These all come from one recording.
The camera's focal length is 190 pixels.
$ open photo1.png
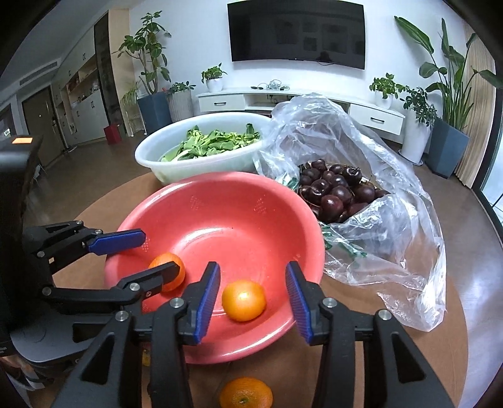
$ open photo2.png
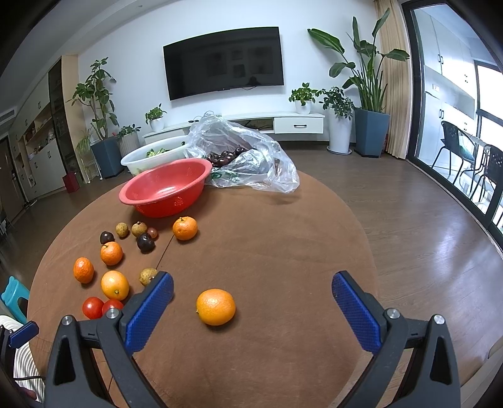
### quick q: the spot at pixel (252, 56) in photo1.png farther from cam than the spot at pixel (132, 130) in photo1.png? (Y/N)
N.

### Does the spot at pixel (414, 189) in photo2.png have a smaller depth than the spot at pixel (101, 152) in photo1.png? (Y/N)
Y.

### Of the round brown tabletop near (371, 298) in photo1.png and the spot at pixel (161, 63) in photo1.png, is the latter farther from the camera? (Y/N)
Y.

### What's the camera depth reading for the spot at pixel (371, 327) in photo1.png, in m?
Approx. 0.06 m.

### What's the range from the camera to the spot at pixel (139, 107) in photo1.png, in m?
Approx. 1.84 m.

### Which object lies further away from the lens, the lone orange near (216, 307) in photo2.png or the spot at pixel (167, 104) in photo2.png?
The spot at pixel (167, 104) in photo2.png.

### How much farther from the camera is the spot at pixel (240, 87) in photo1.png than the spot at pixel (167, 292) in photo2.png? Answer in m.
1.64 m.

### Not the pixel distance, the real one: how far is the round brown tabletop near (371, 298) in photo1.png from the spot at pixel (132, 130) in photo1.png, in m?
Approx. 3.15 m.

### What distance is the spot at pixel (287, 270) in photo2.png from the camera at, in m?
Approx. 0.22 m.

